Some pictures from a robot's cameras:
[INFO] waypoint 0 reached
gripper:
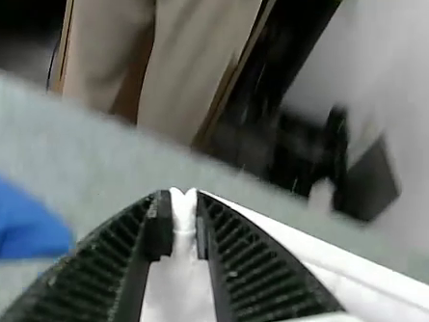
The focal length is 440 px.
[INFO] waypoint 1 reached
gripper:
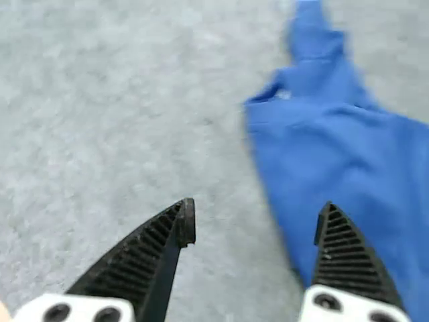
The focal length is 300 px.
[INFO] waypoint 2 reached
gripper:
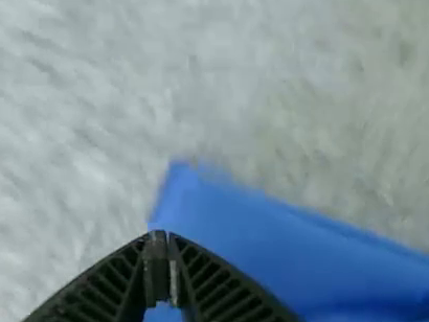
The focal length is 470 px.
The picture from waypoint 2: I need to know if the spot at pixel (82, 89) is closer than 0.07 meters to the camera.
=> No.
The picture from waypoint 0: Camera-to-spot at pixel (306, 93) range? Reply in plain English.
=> Looks like 1.527 meters.
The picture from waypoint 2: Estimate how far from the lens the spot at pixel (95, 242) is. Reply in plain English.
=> It's about 0.180 meters away.
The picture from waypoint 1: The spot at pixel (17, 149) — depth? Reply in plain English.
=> 0.263 meters.
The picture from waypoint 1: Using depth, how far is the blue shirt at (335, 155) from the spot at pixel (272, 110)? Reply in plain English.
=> Somewhere around 0.063 meters.
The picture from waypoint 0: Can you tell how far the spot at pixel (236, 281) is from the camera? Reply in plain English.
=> Close to 0.094 meters.
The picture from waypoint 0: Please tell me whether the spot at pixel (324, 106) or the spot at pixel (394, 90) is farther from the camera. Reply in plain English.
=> It's the spot at pixel (324, 106).
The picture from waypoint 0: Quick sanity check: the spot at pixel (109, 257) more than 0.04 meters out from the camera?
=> Yes.
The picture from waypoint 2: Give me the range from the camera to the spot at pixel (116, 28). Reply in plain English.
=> It's 0.170 meters away.
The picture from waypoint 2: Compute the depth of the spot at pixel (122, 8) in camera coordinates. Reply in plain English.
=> Roughly 0.169 meters.
